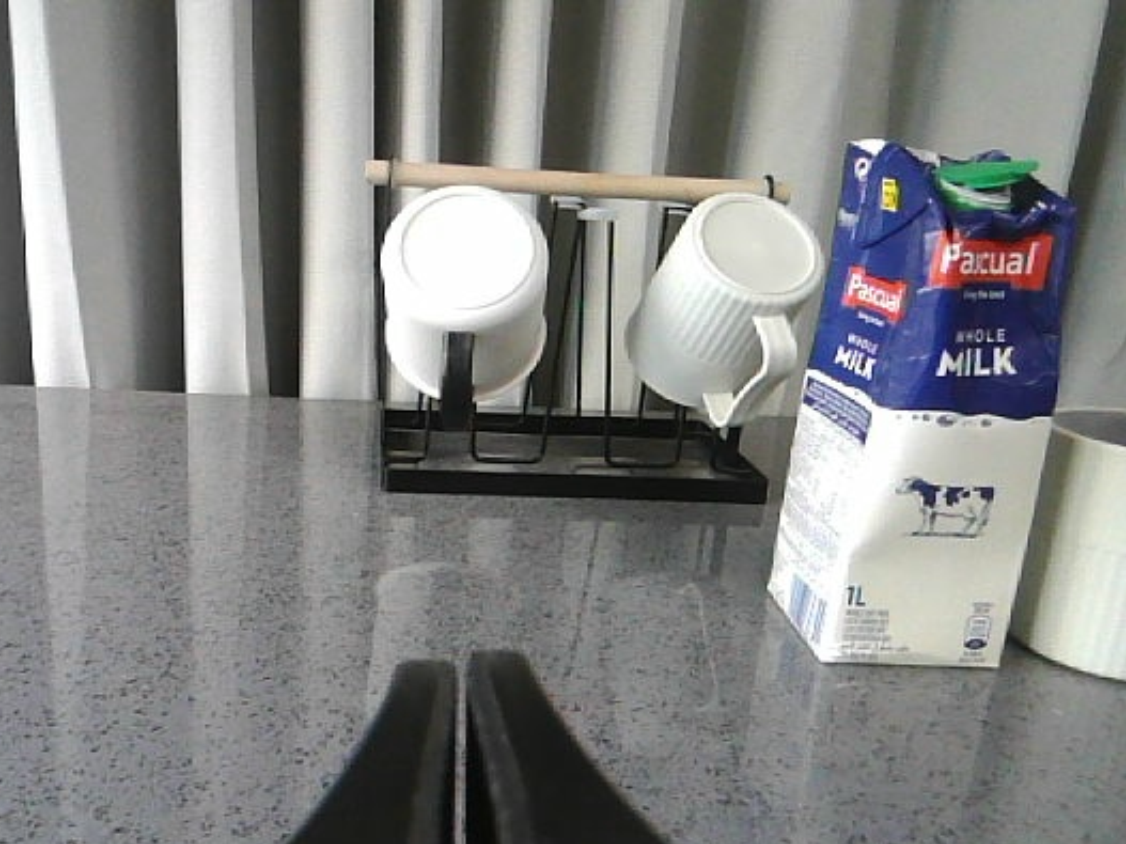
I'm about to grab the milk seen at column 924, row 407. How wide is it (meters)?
About 0.100 m
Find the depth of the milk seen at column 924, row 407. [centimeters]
About 39.1 cm
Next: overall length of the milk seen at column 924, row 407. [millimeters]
About 200 mm
